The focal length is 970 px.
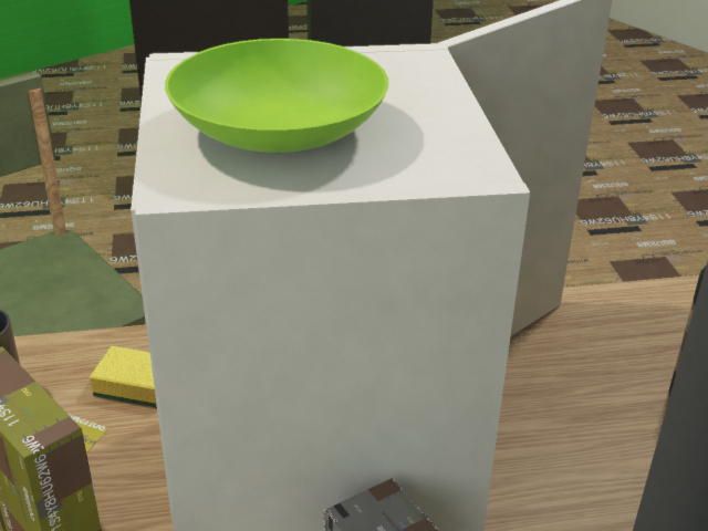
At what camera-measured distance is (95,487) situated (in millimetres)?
1116

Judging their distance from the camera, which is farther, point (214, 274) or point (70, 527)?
point (70, 527)

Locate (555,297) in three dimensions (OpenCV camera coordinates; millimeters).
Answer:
(291, 45, 1398)

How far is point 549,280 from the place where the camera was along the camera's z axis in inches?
53.63

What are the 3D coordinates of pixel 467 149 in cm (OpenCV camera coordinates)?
(9.4, -9.6, 80.3)

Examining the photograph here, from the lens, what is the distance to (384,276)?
0.771 m

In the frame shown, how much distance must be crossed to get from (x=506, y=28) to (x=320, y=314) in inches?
17.22

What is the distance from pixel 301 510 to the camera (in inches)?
35.86

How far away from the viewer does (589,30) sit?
1.157 meters

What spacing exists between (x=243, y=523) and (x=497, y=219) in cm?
38.4

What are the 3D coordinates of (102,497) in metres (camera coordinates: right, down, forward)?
(-0.286, 0.264, 1.104)

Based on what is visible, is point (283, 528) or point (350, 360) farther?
point (283, 528)

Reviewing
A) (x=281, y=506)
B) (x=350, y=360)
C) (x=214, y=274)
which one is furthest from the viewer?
(x=281, y=506)

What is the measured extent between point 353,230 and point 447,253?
0.080 meters

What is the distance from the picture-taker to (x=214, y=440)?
0.846 m

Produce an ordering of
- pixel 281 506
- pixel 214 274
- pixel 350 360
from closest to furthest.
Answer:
pixel 214 274, pixel 350 360, pixel 281 506

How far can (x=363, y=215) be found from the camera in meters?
0.736

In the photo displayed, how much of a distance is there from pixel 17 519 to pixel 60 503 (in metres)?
0.090

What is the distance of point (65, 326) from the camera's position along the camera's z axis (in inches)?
77.73

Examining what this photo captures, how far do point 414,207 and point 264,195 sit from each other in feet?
0.374

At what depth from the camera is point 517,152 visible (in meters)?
1.164

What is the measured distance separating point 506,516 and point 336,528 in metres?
0.316
